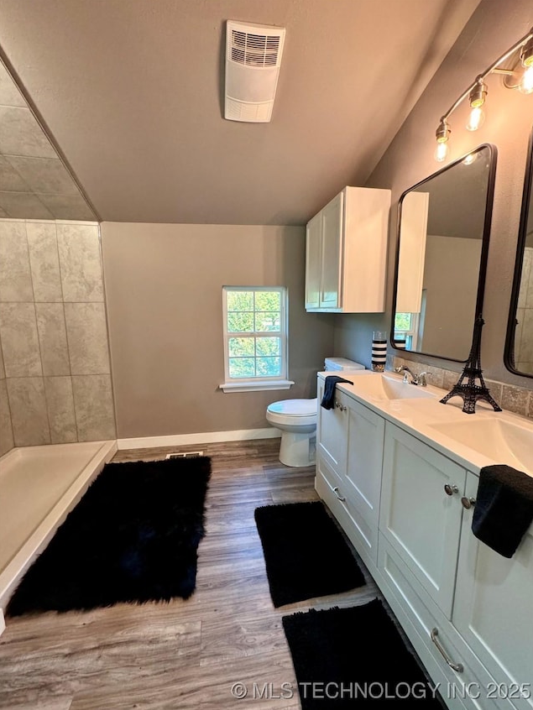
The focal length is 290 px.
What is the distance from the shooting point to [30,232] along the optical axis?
2370mm

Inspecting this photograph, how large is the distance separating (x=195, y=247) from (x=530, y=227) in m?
2.33

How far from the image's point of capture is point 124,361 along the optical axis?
2688 mm

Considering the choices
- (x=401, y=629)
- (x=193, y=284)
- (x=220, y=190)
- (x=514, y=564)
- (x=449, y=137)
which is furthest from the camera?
(x=193, y=284)

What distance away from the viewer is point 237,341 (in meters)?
2.94

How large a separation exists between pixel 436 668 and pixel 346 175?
9.05 ft

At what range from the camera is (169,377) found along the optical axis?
2.78 m

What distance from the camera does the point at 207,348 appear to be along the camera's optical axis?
9.23 feet

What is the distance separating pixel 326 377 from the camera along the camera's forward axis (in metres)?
1.83

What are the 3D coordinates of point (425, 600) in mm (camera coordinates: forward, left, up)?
(1042, -576, -893)

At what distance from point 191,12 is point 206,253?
153 centimetres

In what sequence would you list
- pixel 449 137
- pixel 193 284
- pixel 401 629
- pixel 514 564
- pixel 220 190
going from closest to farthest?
1. pixel 514 564
2. pixel 401 629
3. pixel 449 137
4. pixel 220 190
5. pixel 193 284

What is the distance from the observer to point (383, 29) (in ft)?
4.57

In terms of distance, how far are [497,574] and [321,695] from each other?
790 mm

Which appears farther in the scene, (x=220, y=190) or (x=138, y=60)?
(x=220, y=190)

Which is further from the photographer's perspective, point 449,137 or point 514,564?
point 449,137

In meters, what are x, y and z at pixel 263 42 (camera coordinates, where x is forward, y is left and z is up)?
(1.38, 0.01, 1.51)

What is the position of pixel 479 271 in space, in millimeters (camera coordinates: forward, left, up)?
(1354, -1011, 395)

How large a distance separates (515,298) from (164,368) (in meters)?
2.58

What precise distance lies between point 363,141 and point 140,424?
2.97 meters

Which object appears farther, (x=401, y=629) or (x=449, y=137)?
(x=449, y=137)

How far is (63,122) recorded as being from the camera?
1.66 m

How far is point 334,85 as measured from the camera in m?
1.60
